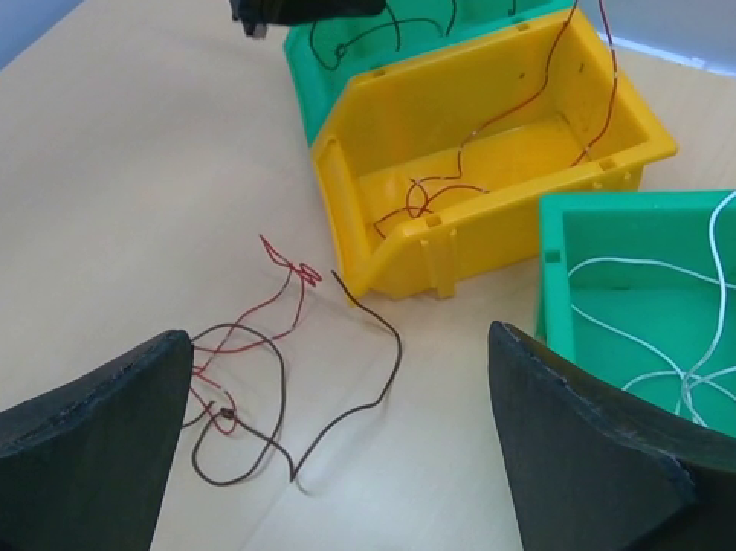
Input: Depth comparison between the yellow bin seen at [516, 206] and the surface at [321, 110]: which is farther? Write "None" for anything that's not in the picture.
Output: surface at [321, 110]
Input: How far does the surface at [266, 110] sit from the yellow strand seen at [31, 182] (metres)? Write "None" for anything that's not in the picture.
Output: None
